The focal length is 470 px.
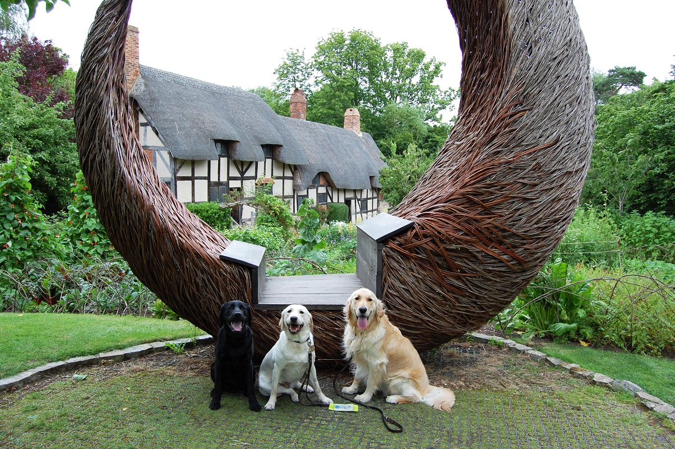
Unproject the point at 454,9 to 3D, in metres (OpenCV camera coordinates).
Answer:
(1.05, -1.93, 4.25)

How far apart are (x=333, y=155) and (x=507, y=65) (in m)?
19.3

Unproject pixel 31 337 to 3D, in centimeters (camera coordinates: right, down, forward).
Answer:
(-290, 107, 447)

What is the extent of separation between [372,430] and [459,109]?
2.97 metres

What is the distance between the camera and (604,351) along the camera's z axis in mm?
4602

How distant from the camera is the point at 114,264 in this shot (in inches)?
267

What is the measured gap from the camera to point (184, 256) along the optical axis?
352 centimetres

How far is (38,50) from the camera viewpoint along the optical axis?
65.7ft

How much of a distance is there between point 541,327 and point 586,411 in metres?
1.90

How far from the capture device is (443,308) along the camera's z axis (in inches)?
143

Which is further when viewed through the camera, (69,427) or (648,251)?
(648,251)

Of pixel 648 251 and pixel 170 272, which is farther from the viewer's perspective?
pixel 648 251

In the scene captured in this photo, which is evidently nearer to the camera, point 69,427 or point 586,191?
point 69,427

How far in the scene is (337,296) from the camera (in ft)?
12.6

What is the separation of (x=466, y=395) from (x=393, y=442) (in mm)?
950

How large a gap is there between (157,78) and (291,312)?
48.7ft

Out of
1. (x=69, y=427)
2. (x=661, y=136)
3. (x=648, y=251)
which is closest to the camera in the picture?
(x=69, y=427)

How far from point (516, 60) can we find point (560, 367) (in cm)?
258

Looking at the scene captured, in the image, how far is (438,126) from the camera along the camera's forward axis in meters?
33.8

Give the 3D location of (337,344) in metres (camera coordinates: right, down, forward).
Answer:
(0.00, 0.95, 3.73)

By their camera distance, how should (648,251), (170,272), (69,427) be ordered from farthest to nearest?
(648,251) → (170,272) → (69,427)

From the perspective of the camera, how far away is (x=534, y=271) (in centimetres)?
366

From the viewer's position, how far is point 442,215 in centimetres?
362
